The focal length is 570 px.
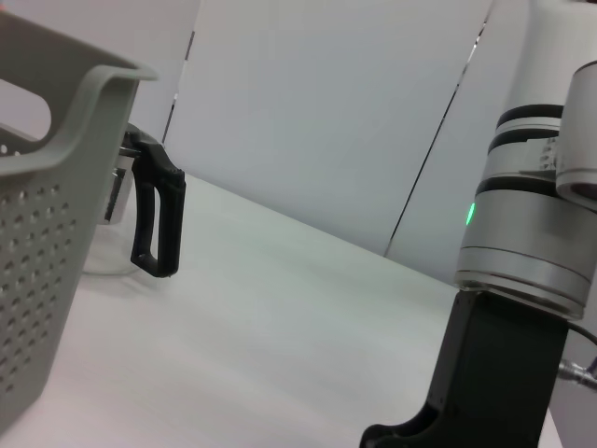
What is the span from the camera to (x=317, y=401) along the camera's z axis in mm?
416

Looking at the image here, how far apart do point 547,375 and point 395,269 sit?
20.83 inches

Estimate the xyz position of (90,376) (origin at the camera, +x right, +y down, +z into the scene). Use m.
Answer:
(-0.124, 0.091, 0.352)

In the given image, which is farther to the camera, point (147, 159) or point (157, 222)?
point (157, 222)

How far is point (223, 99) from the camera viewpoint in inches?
33.48

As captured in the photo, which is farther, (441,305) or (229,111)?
(229,111)

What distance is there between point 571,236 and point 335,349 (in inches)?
10.72

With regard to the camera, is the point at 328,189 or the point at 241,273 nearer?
the point at 241,273

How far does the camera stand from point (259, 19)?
2.656 ft

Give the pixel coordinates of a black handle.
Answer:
[157, 215]

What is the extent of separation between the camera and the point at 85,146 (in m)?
0.243

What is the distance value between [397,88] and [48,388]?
62.0cm

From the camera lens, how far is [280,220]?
816mm

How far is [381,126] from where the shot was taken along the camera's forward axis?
0.814m

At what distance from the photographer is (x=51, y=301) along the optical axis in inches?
10.83

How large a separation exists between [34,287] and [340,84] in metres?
0.632

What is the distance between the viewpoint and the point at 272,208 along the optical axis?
875mm

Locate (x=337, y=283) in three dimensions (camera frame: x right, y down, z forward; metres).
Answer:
(0.052, 0.064, 0.660)
